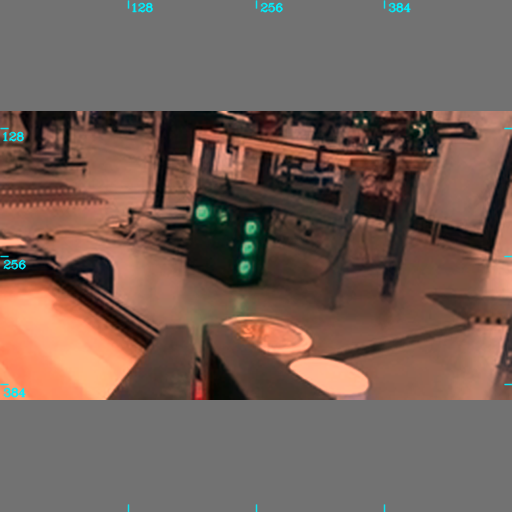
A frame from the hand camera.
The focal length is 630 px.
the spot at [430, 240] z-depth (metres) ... 6.07
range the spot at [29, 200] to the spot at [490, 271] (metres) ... 3.65
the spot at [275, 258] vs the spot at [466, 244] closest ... spot at [275, 258]
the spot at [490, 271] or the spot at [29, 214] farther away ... spot at [490, 271]
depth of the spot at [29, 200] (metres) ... 4.85
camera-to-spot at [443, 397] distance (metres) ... 2.91
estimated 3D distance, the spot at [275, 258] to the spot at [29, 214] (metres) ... 1.88
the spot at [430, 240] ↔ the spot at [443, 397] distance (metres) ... 3.32
